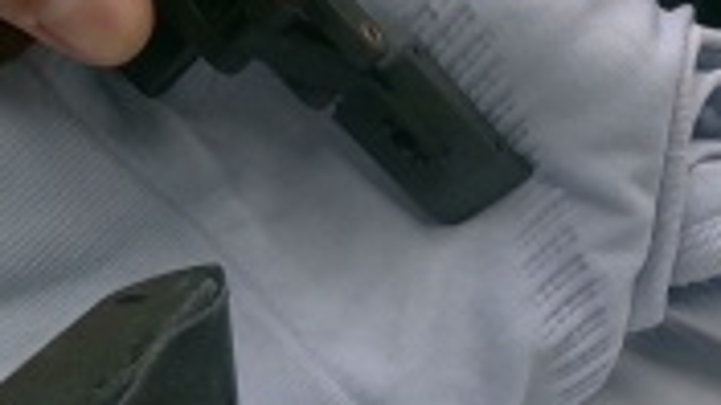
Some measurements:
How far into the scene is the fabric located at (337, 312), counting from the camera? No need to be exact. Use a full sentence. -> The camera depth at the fabric located at (337, 312) is 21 cm.
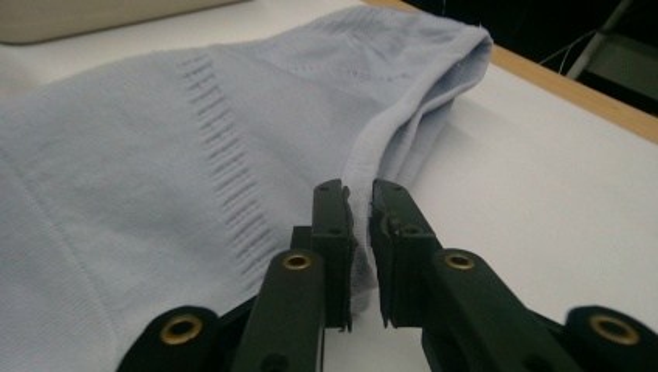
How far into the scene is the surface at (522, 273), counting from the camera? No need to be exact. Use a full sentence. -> The camera depth at the surface at (522, 273) is 17 cm.
